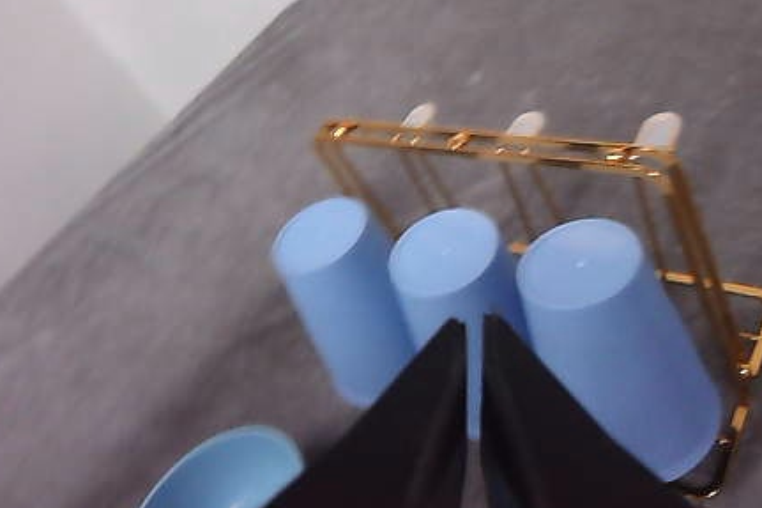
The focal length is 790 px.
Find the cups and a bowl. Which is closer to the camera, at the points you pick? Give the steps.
Cups: at (609, 333), depth ≈ 33.2 cm
Bowl: at (218, 492), depth ≈ 49.5 cm
Comparison: 33.2 < 49.5
Closer to the camera: cups
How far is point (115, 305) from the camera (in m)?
0.76
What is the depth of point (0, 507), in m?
0.62
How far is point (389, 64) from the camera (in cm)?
88.6
